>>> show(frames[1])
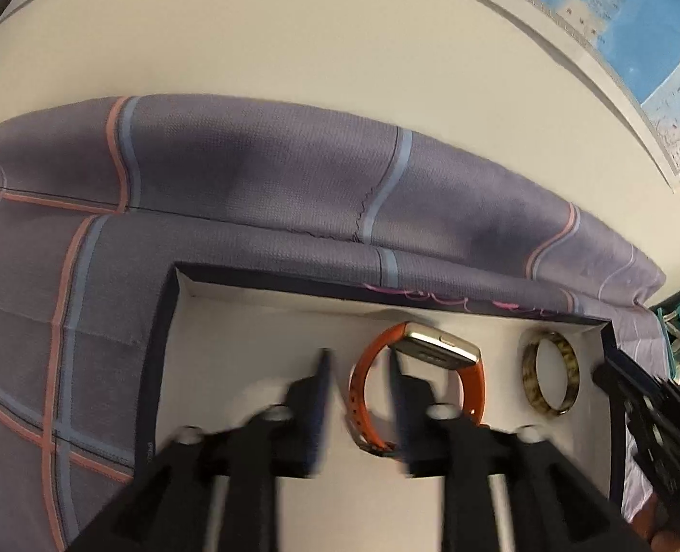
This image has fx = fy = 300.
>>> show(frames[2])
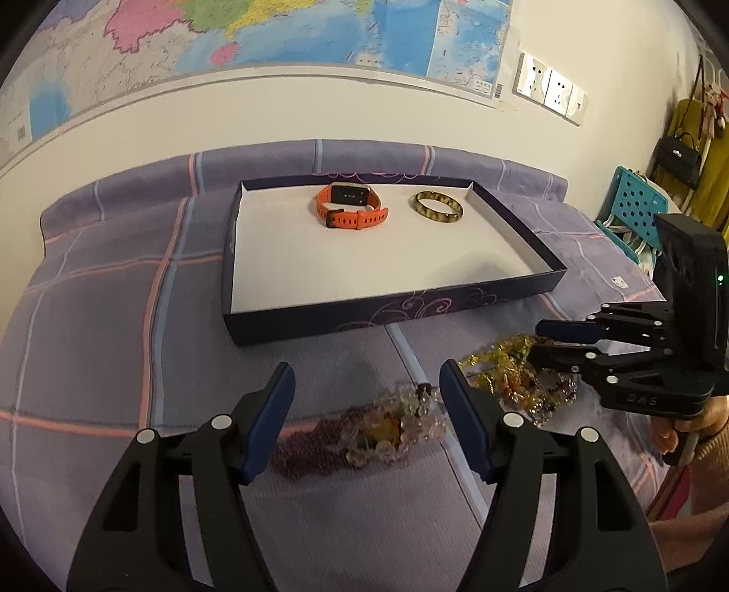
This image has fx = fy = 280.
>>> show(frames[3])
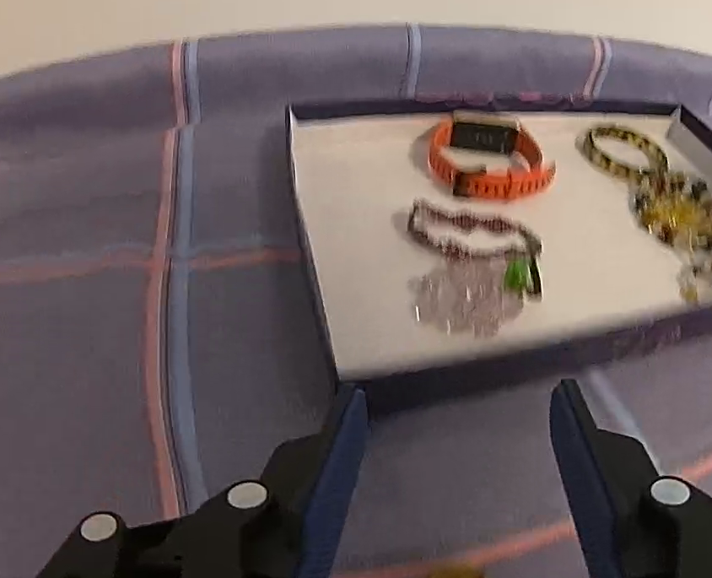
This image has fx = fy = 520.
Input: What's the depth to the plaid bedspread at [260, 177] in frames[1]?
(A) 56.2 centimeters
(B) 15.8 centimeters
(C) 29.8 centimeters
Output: B
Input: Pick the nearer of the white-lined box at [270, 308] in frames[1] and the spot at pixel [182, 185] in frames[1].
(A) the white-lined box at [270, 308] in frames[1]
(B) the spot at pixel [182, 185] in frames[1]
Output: A
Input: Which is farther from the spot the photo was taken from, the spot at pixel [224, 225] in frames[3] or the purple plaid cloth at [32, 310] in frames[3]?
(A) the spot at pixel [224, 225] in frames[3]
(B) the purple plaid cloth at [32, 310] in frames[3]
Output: A
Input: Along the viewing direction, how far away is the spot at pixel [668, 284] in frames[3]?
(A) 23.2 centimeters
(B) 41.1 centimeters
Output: A
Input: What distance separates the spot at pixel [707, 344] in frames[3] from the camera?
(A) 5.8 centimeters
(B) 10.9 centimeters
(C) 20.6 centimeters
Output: C
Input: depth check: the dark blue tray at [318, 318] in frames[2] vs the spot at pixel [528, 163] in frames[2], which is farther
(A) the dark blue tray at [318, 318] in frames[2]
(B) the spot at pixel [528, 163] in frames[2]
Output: B
